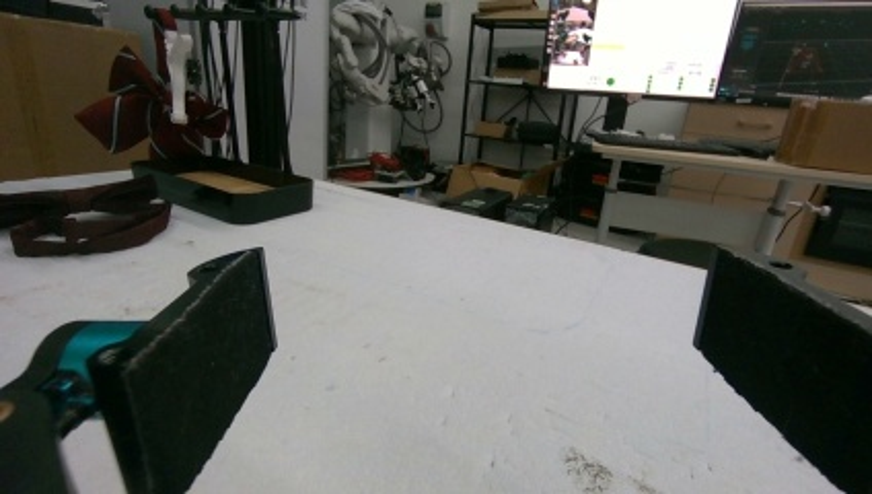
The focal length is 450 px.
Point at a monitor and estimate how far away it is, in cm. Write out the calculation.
Position in the image: (628, 46)
Edge pixels: (546, 49), (724, 49)
Size in the image = 724 - 546 = 178 px
Physical size ≈ 58.5 cm
Depth = focal length * physical size / size in the image = 450 * 58.5 / 178 = 147.9 cm
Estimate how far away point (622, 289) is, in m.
0.34
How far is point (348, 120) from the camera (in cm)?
306.4
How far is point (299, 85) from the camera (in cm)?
229.3
